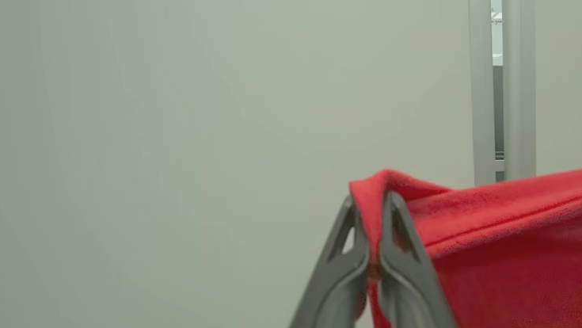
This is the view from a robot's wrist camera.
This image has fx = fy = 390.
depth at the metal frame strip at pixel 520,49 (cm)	41.0
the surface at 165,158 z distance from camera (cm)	46.5
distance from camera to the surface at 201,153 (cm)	46.3
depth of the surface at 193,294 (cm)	47.7
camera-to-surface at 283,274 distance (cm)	47.0
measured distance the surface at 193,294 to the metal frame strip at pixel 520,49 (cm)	47.8
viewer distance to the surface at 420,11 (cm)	42.9
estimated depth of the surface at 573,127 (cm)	40.8
